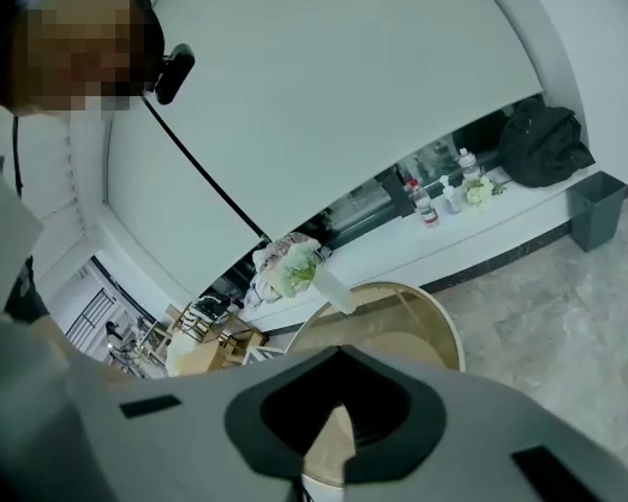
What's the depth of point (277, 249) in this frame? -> 42.5 inches from the camera.
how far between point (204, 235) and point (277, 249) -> Straight line: 28.8 inches.
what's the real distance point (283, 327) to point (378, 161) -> Looks like 55.2 inches.
